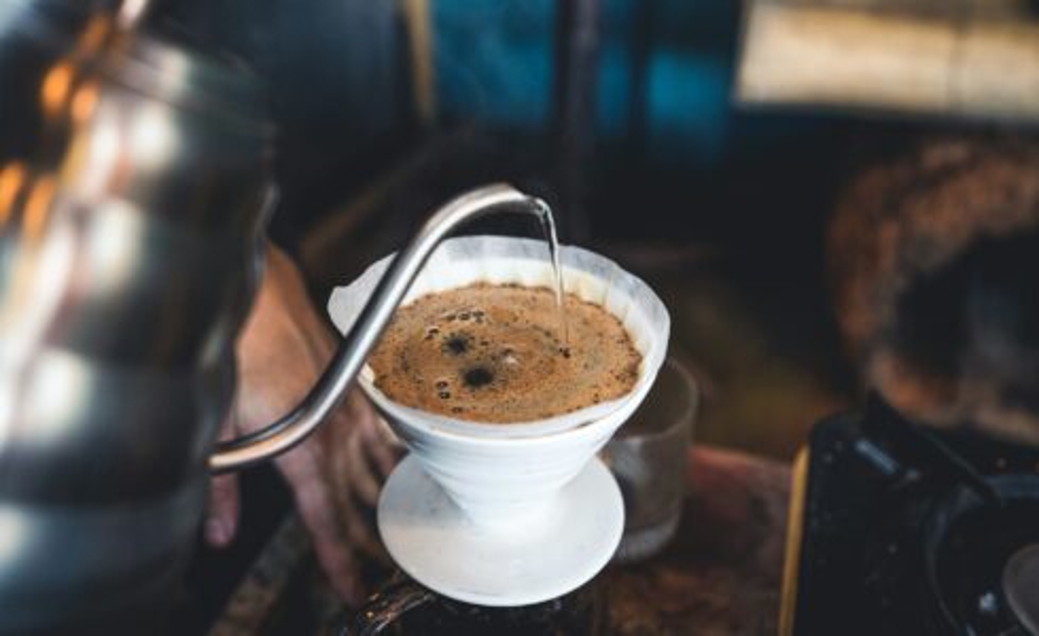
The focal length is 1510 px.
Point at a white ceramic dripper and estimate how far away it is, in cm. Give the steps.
Pixel: (516, 450)
Edge pixels: (478, 522), (562, 246)
Apparent size = sqrt((562 - 478)**2 + (522 - 246)**2) = 288 px
Real size ~ 10.5 cm
Distance from the camera = focal length * real size / apparent size = 1510 * 10.5 / 288 = 55.1 cm
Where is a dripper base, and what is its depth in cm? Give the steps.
Pixel: (501, 545)
Edge pixels: (382, 537), (620, 539)
Apparent size = sqrt((620 - 382)**2 + (539 - 537)**2) = 238 px
Real size ~ 9.2 cm
Distance from the camera = focal length * real size / apparent size = 1510 * 9.2 / 238 = 58.4 cm
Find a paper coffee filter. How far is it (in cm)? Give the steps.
Pixel: (529, 274)
Edge pixels: (329, 308), (668, 321)
Apparent size = sqrt((668 - 329)**2 + (321 - 308)**2) = 339 px
Real size ~ 13.7 cm
Distance from the camera = focal length * real size / apparent size = 1510 * 13.7 / 339 = 61.0 cm
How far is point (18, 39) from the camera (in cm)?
41.6
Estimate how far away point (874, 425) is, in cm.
72.1
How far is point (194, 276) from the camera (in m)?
0.414
